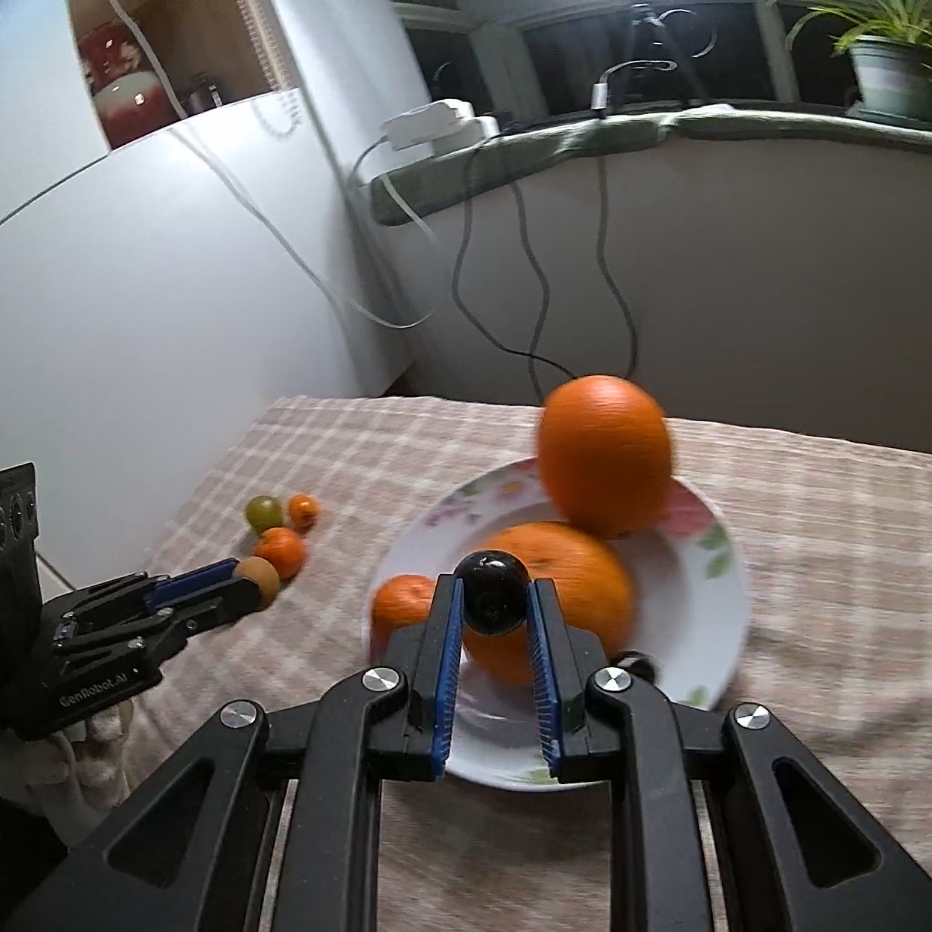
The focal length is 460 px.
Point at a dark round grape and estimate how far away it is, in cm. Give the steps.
Pixel: (492, 581)
Opposite edges: (486, 551), (503, 633)
Apparent size = √((503 - 486)² + (633 - 551)²) = 84 px
Real size ≈ 2.4 cm
Depth = focal length × real size / apparent size = 460 × 2.4 / 84 = 13.1 cm
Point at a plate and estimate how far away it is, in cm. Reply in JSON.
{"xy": [688, 570], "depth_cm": 20.0}
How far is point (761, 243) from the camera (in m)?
0.398
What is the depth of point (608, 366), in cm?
61.4
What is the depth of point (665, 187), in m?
0.408
